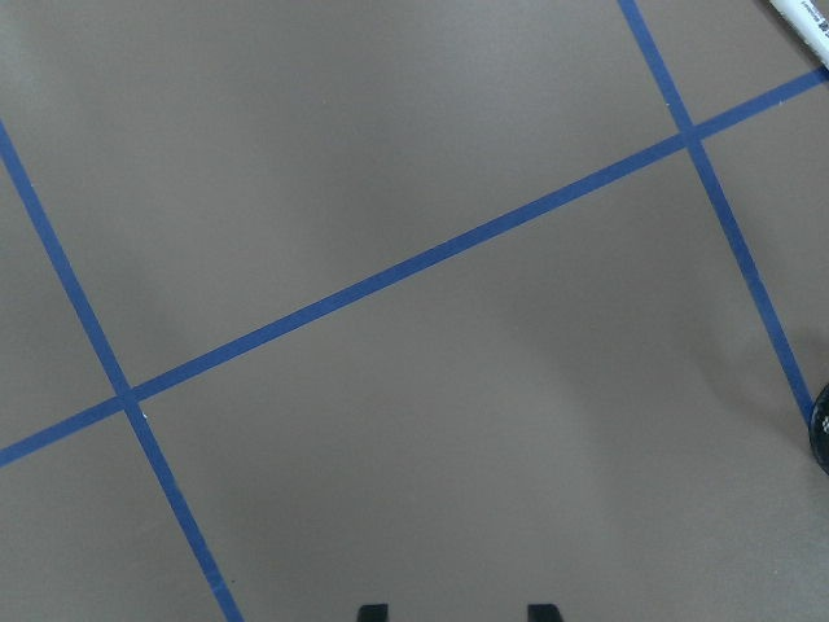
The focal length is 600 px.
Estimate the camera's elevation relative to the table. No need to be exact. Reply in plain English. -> The lens's height over the table is 39cm.
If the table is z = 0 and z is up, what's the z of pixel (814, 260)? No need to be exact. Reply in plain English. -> Pixel (814, 260) is 0cm above the table.
